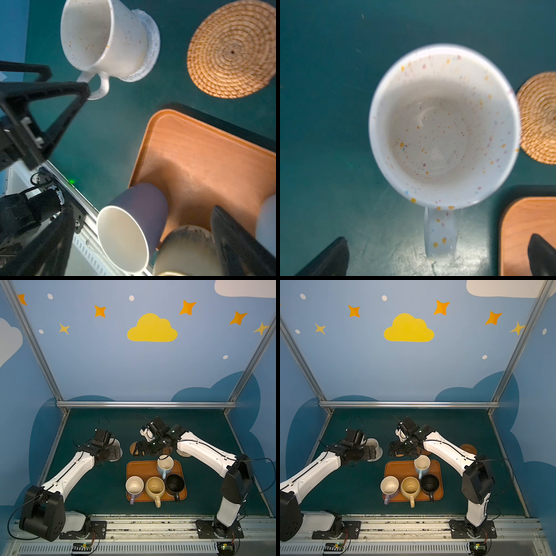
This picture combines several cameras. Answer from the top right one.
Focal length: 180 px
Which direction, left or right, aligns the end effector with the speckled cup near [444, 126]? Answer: right
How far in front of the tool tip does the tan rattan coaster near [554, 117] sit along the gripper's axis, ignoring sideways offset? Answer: 5.6 inches
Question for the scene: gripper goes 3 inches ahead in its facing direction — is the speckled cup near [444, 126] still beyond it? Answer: yes
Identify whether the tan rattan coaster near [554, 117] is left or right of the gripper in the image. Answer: right
